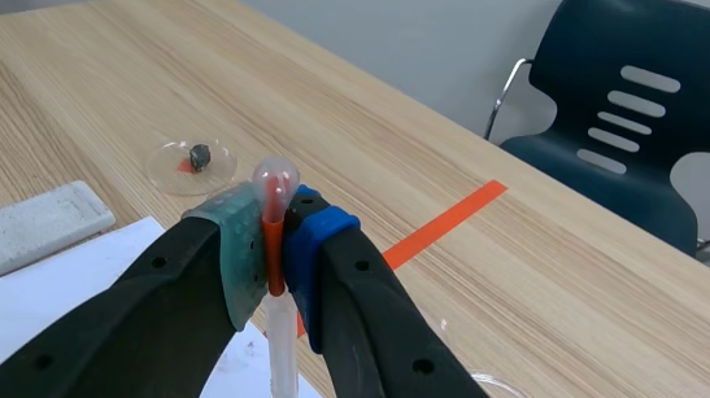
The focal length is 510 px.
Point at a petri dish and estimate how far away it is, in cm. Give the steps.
Pixel: (170, 173)
Edge pixels: (146, 167), (235, 167)
Apparent span = 235 - 146 = 89 px
Physical span ~ 8.9 cm
Depth = focal length * physical span / apparent span = 510 * 8.9 / 89 = 51.0 cm
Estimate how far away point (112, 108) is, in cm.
57.8
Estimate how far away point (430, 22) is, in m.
1.216
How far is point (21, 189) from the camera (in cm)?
45.8
